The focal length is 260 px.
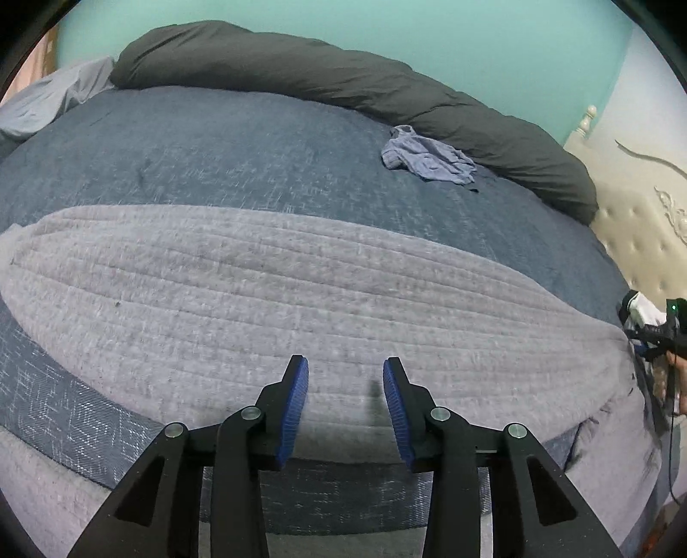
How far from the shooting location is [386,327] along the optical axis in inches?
6.82

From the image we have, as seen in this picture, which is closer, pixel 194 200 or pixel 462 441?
pixel 462 441

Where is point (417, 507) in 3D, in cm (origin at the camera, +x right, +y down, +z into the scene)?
(4.5, 13.3, 12.0)

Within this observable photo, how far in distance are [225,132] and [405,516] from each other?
0.479 meters

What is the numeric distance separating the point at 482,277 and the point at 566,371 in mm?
138

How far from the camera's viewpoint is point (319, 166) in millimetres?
312

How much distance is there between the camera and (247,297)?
6.01 inches

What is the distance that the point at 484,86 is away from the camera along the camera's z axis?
68.4 cm

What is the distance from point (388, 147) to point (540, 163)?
631 mm

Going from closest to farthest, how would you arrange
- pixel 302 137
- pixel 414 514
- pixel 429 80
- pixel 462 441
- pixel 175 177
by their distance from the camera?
pixel 462 441, pixel 414 514, pixel 175 177, pixel 302 137, pixel 429 80

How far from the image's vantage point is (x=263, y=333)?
0.144 meters

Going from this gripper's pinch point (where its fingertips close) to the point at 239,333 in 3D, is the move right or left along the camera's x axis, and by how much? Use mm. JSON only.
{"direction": "left", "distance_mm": 58}

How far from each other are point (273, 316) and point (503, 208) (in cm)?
55.5

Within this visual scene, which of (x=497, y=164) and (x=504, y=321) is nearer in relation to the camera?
(x=504, y=321)

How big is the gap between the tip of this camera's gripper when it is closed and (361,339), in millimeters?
34

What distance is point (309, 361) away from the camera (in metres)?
0.144

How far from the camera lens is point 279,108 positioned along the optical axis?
435mm

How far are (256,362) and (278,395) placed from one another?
0.051 metres

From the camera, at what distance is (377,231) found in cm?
20.9

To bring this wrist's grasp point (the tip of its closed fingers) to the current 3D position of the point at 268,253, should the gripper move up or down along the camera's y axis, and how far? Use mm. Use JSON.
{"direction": "up", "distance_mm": 61}

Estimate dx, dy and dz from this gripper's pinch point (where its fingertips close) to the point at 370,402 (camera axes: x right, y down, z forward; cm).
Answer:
(1.5, 2.6, 0.9)

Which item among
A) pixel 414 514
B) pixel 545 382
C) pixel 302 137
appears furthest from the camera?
pixel 302 137

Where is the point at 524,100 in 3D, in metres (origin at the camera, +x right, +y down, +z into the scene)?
(0.756, -0.814, 0.692)

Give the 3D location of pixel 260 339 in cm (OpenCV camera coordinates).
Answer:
(-4.7, 2.5, 14.2)

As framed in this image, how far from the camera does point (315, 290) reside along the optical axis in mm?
171

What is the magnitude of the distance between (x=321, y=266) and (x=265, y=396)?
0.360ft

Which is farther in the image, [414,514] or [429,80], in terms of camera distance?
[429,80]
